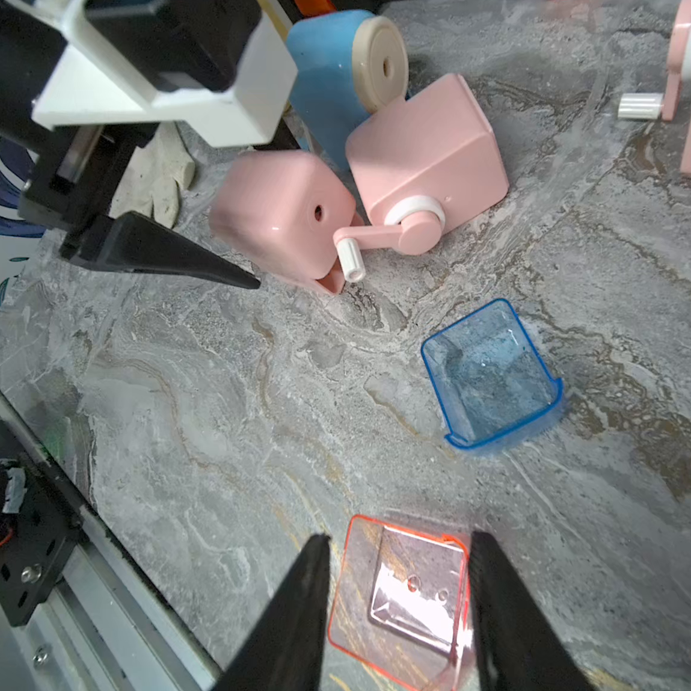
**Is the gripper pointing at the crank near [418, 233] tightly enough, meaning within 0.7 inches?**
No.

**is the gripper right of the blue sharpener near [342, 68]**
Yes.

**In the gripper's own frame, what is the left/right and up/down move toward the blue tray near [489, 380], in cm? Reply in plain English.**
Aligning the claw with the blue tray near [489, 380] in the tool frame takes 4.4 centimetres to the right and 3.1 centimetres down.

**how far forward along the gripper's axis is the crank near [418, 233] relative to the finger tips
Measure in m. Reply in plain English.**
Only counting the approach direction, the crank near [418, 233] is forward of the fingertip plane by 0.161 metres.

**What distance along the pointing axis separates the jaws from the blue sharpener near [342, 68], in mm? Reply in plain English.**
Ignoring sideways offset, the blue sharpener near [342, 68] is ahead of the fingertips along the tool axis by 203 millimetres.

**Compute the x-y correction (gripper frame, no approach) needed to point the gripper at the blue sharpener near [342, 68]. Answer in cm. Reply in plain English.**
In the end effector's frame, pointing the fingers straight at the blue sharpener near [342, 68] calls for a shift of 3.7 centimetres to the left and 10.8 centimetres up.

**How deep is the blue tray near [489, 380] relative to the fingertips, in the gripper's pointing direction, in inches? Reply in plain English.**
The blue tray near [489, 380] lies ahead of the gripper tips, along the gripper axis, by 4.6 inches.

